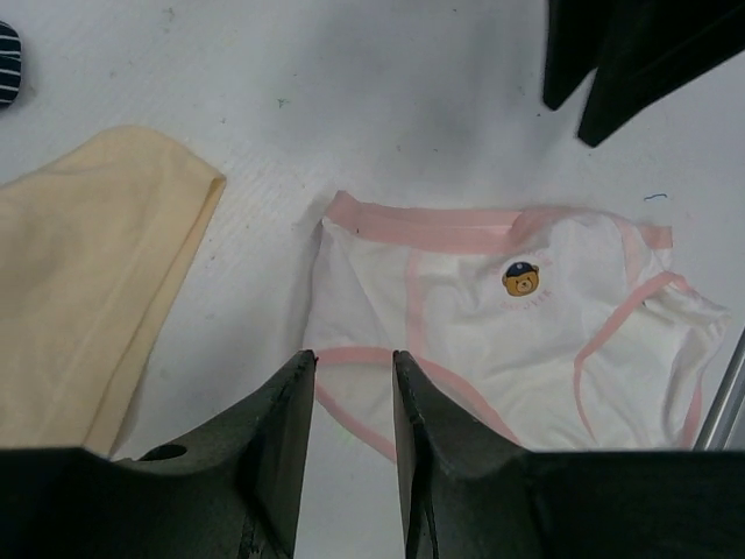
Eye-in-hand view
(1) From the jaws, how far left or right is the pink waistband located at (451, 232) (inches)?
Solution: Probably 2.0 inches to the right.
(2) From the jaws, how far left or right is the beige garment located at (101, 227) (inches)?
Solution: Probably 4.6 inches to the left.
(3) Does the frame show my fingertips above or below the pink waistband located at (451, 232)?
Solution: In the frame, the fingertips are below the pink waistband located at (451, 232).
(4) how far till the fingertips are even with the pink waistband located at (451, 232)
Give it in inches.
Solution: That'd be 4.8 inches.
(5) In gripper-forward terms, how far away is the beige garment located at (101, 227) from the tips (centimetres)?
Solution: Still 7.3 centimetres.
